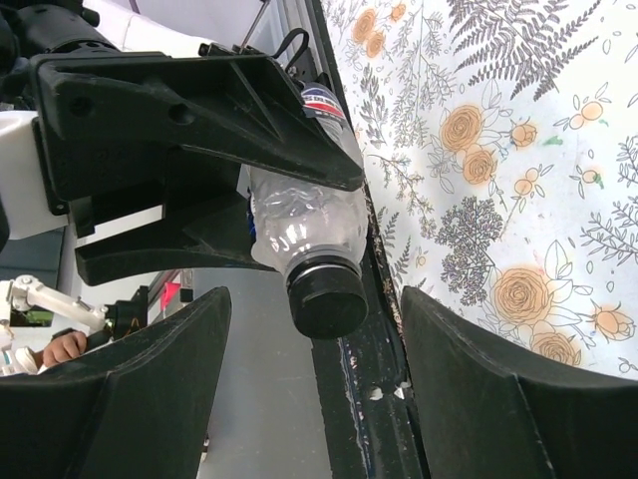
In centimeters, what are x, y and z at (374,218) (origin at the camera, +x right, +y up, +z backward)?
(5.7, 2.7, -40.7)

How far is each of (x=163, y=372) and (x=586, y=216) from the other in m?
0.260

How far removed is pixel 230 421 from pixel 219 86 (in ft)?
1.817

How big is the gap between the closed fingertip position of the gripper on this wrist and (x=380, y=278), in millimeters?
250

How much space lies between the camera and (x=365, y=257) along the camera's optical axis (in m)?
0.413

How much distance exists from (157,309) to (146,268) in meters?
0.846

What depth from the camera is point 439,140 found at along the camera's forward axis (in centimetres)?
34.5

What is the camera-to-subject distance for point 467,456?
0.082 m

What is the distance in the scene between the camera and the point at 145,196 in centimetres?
20.6

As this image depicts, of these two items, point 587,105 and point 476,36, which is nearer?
point 587,105

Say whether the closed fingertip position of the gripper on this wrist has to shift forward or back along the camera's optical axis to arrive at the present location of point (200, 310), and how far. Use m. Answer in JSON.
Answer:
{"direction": "back", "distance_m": 0.037}

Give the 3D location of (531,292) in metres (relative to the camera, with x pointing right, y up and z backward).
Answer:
(0.144, -0.033, -0.264)

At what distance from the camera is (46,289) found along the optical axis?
0.938m

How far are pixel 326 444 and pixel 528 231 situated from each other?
295mm

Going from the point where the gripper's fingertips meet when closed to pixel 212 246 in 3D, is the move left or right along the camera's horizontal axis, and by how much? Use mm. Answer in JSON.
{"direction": "left", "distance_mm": 54}

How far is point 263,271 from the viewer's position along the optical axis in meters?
0.576

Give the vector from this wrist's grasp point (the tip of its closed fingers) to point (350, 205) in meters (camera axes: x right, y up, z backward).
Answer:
(0.015, 0.036, -0.023)

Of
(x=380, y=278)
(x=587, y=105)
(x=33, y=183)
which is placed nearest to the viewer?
(x=33, y=183)

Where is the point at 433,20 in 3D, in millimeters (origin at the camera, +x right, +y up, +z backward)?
(109, 213, -370)

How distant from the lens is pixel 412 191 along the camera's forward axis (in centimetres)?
36.3

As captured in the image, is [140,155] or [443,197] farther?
[443,197]

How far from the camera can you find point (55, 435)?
0.180ft

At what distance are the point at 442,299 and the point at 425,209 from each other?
0.082m

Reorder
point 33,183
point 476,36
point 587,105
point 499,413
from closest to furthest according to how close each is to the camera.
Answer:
1. point 499,413
2. point 33,183
3. point 587,105
4. point 476,36

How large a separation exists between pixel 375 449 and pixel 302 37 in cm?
54.1

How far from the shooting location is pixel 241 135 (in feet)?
0.514

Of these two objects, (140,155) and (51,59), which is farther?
(140,155)
